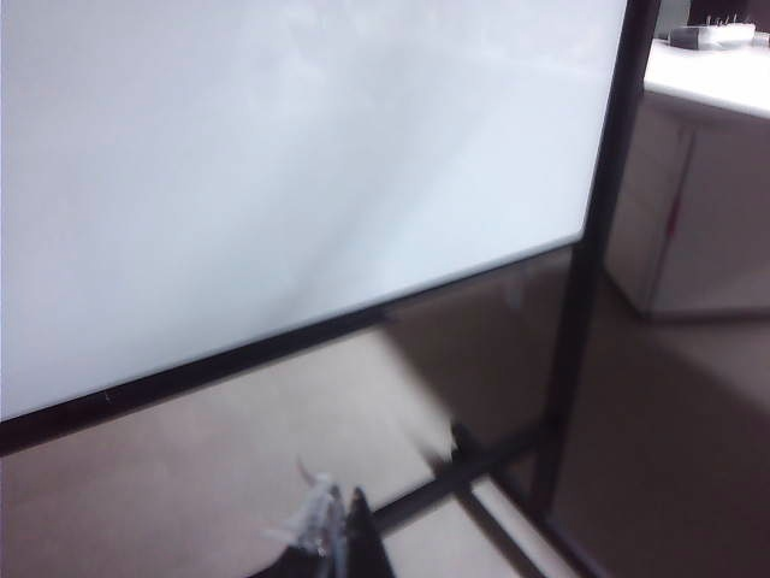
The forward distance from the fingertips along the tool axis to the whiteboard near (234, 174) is 378 mm.
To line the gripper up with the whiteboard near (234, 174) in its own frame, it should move 128 mm left and 56 mm down.
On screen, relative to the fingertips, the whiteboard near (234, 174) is higher.
